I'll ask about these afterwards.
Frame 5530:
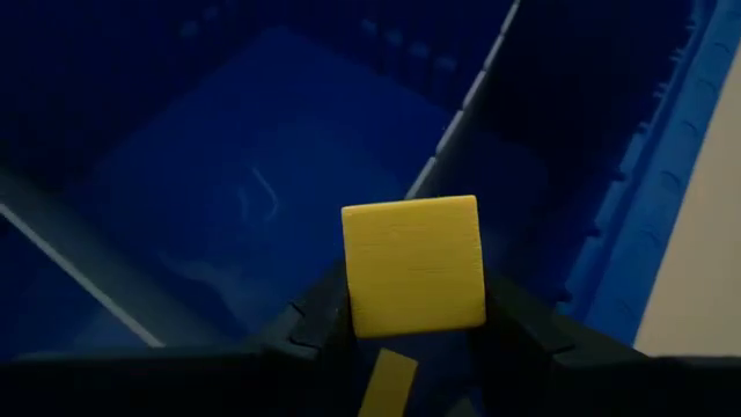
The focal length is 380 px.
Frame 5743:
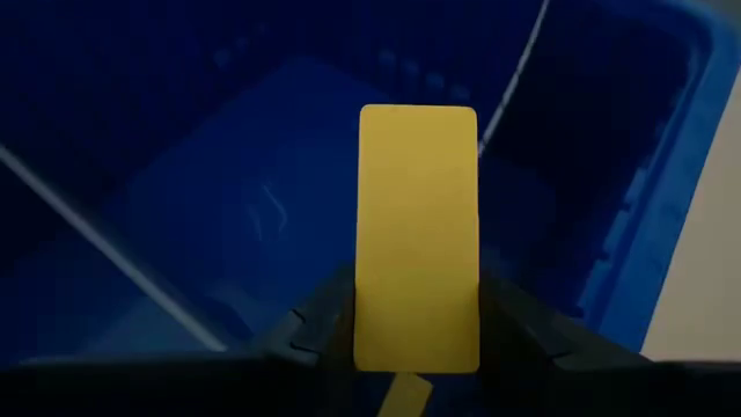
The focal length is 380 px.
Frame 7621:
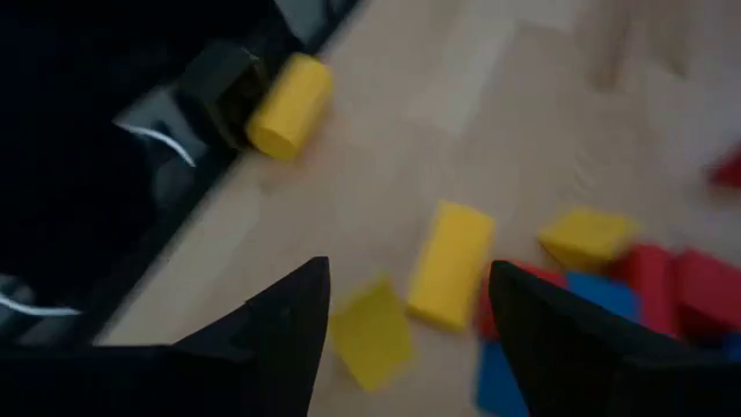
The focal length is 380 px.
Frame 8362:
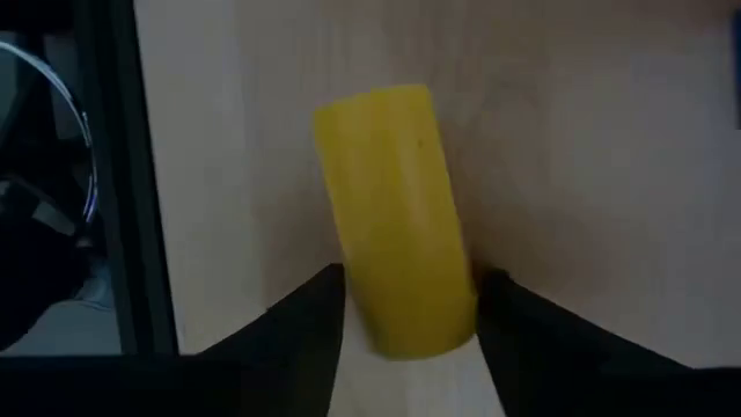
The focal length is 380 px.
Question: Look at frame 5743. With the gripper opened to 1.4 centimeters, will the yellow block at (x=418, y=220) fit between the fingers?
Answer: No.

